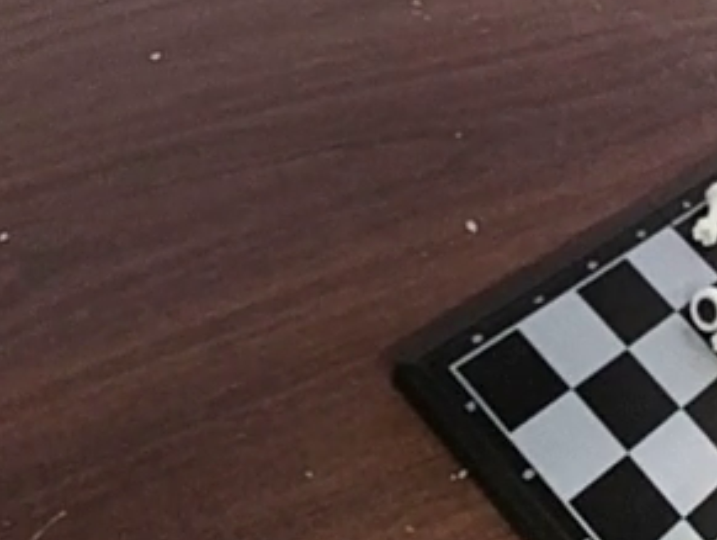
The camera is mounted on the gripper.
1. Does the point at (476, 410) lie beyond 20 cm of the camera?
yep
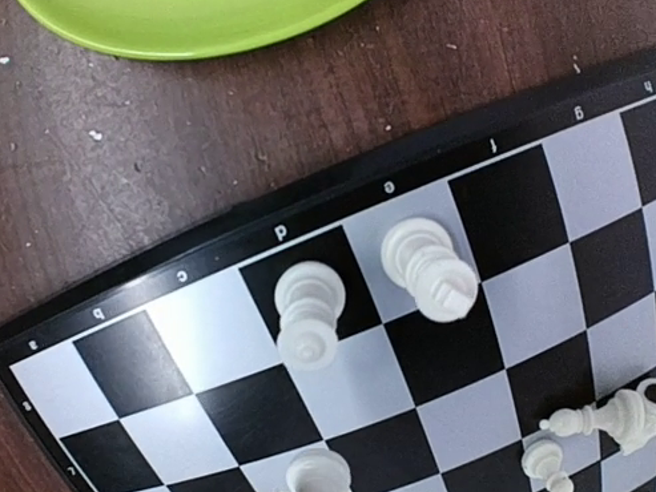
2. Does the point at (268, 202) lie beyond 8 cm of the camera?
yep
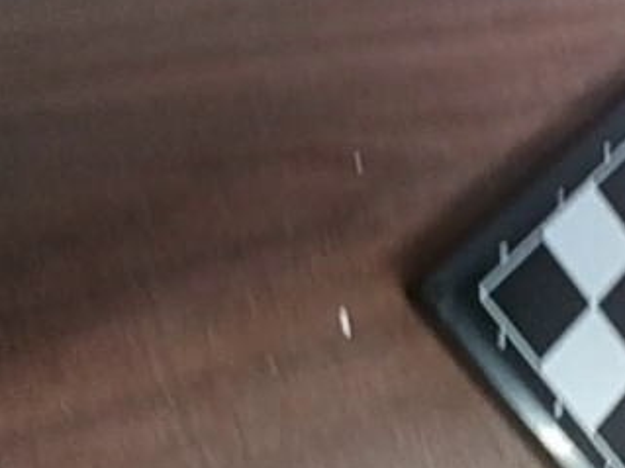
3. Does the point at (292, 183) lie beyond 50 cm of the camera?
nope
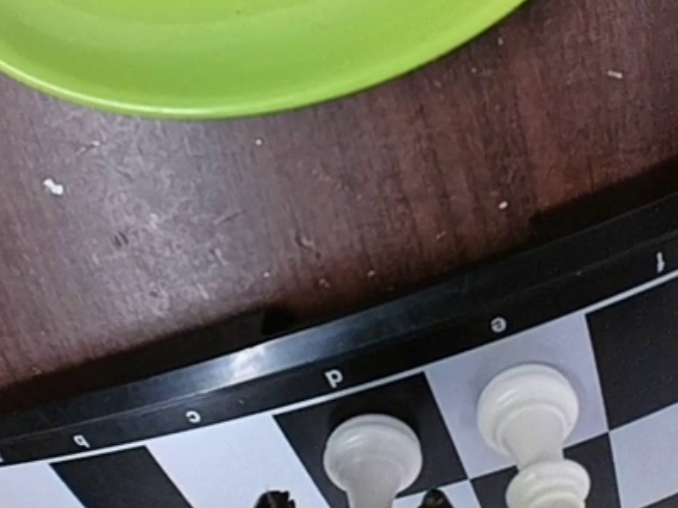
4. Does the point at (78, 378) lie beyond 20 cm of the camera?
nope
